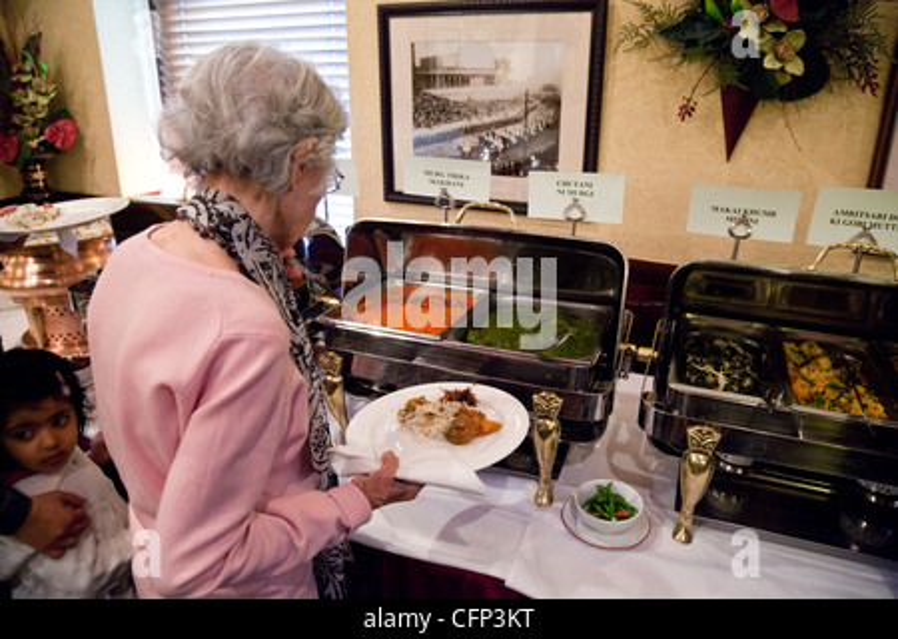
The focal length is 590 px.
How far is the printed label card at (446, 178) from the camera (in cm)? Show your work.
Edges: (402, 176), (491, 182)
Physical size ≈ 23.6 cm
Apparent size = √((491 − 402)² + (182 − 176)²) = 89 px
Depth = focal length × physical size ÷ apparent size = 590 × 23.6 ÷ 89 = 156.4 cm
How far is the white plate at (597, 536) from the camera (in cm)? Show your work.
Edges: (560, 518), (648, 535)
Physical size ≈ 17.5 cm
Apparent size = √((648 − 560)² + (535 − 518)²) = 90 px
Depth = focal length × physical size ÷ apparent size = 590 × 17.5 ÷ 90 = 114.7 cm
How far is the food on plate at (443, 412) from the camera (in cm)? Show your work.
Edges: (397, 412), (502, 427)
Physical size ≈ 21.3 cm
Apparent size = √((502 − 397)² + (427 − 412)²) = 106 px
Depth = focal length × physical size ÷ apparent size = 590 × 21.3 ÷ 106 = 118.6 cm
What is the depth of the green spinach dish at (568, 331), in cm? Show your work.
Edges: (468, 327), (597, 349)
Physical size ≈ 32.2 cm
Apparent size = √((597 − 468)² + (349 − 327)²) = 131 px
Depth = focal length × physical size ÷ apparent size = 590 × 32.2 ÷ 131 = 145.0 cm
